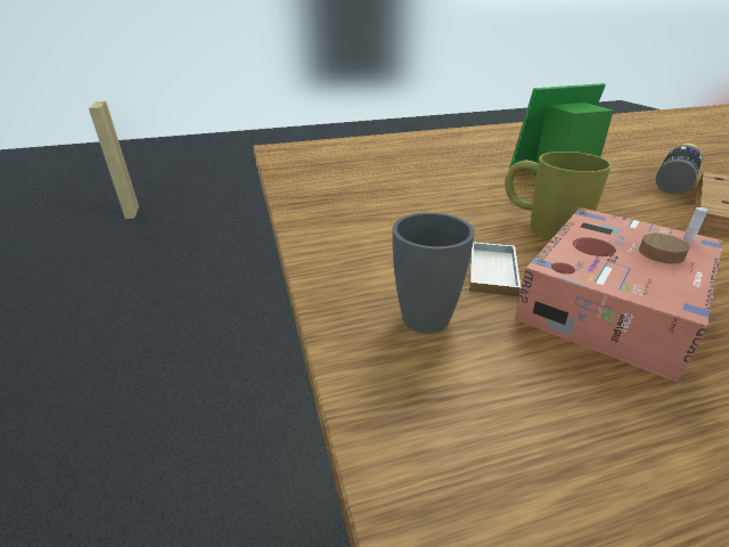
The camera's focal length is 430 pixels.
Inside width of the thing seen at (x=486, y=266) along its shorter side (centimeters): 4.1
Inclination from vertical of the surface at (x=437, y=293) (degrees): 7
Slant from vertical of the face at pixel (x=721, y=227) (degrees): 0
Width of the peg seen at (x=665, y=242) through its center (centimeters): 3.3
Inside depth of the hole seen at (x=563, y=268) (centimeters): 0.7
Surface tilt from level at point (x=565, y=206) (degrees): 86
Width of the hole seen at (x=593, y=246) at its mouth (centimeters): 3.4
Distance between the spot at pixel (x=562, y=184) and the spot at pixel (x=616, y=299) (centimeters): 18.4
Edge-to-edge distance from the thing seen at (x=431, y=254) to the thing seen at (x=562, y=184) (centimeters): 17.6
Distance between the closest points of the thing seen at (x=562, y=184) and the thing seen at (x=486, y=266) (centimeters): 5.7
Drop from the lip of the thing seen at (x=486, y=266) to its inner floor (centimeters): 0.8
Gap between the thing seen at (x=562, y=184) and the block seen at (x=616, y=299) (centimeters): 1.8
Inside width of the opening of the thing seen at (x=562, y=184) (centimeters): 6.8
